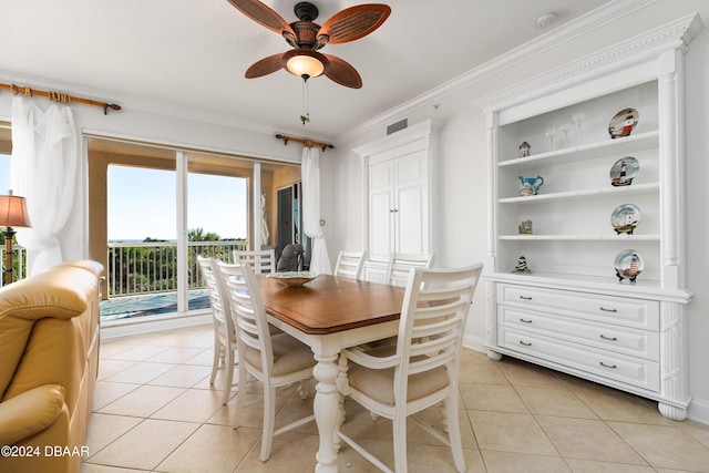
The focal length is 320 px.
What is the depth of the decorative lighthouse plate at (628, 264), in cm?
210.0
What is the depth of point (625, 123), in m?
2.105
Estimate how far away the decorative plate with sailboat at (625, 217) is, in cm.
214.1
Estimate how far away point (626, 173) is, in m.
2.119
